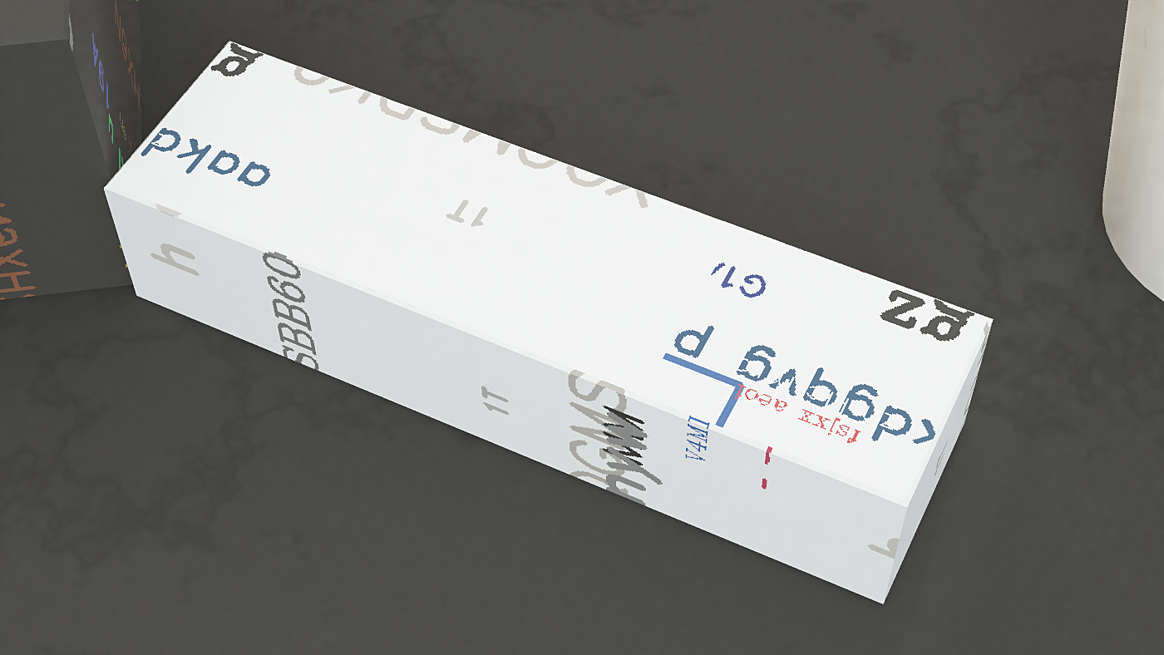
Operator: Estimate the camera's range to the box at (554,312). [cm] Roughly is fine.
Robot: 37 centimeters.
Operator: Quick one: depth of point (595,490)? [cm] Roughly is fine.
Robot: 39 centimeters.
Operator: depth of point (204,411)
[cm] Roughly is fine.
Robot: 40 centimeters.
